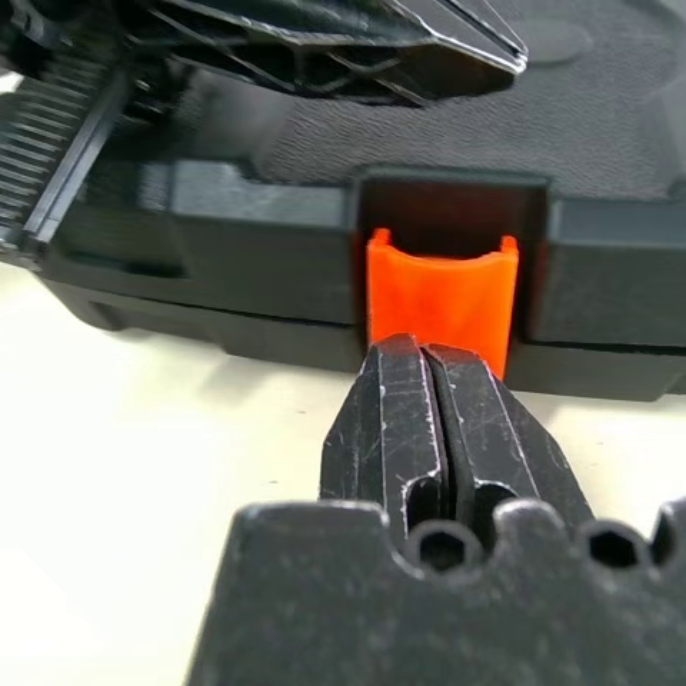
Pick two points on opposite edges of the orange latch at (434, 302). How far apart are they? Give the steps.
True size ≈ 2.8 cm
Edges: (367, 299), (511, 307)
Size in the image = √((511 - 367)² + (307 - 299)²) = 144 px
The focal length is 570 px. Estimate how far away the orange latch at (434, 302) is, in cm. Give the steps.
Distance from the camera = focal length × true size / size in the image = 570 × 2.8 / 144 = 11.1 cm
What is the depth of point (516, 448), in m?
0.067
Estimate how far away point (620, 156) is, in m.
0.108
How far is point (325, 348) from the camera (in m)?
0.144
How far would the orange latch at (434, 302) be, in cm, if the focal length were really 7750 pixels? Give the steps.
Distance from the camera = focal length × true size / size in the image = 7750 × 2.8 / 144 = 150.7 cm
